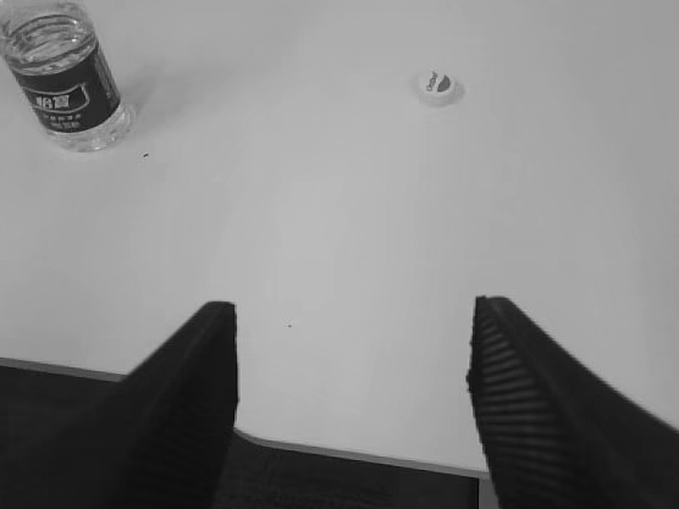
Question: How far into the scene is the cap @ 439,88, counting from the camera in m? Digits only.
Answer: 0.482

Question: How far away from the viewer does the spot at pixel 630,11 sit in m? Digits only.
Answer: 0.538

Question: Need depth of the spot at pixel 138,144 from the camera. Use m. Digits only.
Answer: 0.452

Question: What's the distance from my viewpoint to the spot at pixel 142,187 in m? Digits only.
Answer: 0.432

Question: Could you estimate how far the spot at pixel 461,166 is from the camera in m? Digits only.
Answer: 0.444

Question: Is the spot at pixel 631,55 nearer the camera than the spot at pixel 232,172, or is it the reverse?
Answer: spot at pixel 232,172

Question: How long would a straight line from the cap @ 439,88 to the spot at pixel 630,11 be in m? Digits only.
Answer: 0.216

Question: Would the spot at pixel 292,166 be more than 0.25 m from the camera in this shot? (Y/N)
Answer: Y

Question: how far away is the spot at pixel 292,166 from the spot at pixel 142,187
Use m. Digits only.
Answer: 0.107

